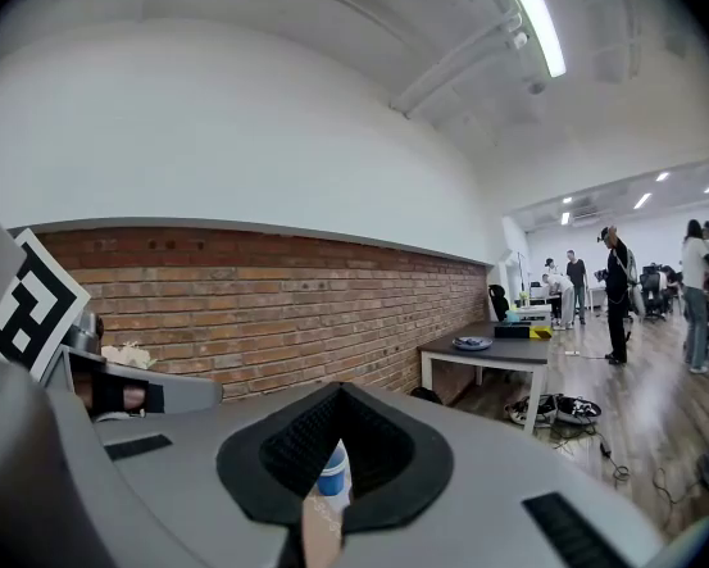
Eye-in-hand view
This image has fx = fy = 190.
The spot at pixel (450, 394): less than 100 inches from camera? yep
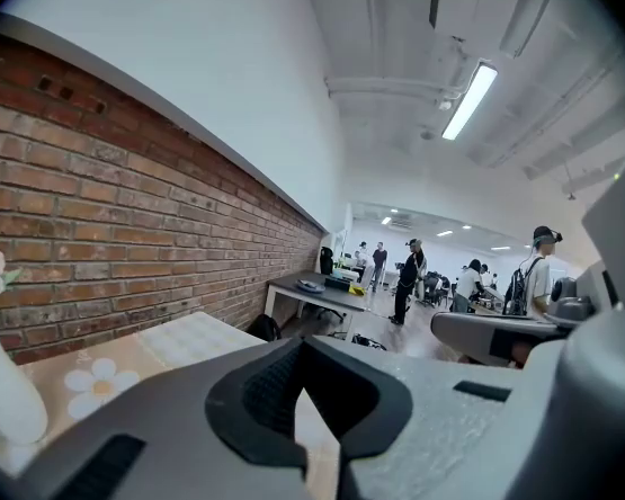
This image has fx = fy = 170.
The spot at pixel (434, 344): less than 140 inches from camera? yep
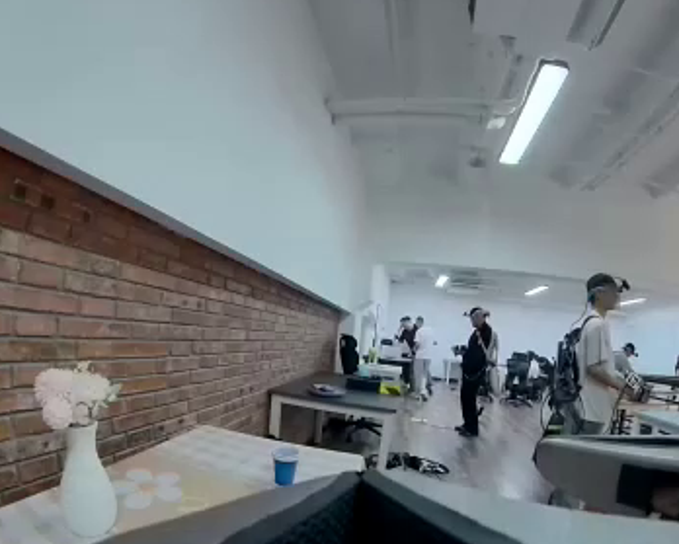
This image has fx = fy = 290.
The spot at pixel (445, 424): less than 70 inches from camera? nope
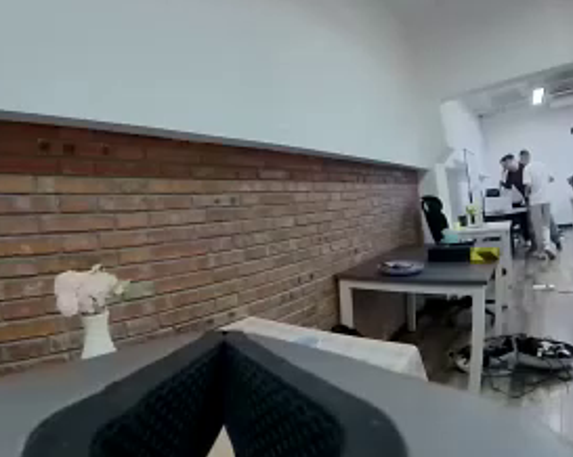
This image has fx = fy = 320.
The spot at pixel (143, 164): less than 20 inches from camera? nope
